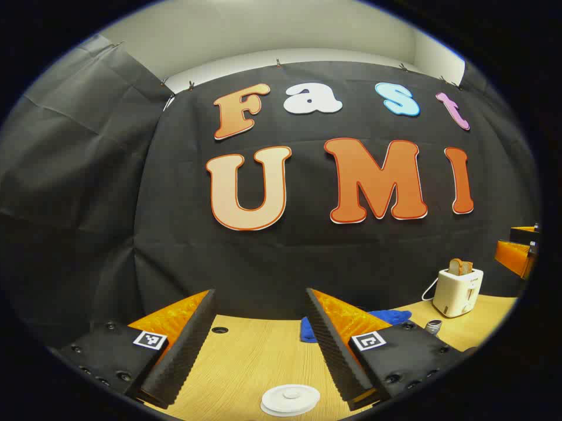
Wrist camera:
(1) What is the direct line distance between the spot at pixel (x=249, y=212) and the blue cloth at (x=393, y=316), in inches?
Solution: 26 in
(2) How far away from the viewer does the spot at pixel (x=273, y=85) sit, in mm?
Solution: 716 mm
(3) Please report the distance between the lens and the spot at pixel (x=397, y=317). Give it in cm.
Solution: 42 cm
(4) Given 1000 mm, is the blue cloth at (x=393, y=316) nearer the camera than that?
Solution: yes
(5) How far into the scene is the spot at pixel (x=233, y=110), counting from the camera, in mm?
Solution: 710 mm
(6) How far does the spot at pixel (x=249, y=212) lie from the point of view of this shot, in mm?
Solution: 638 mm
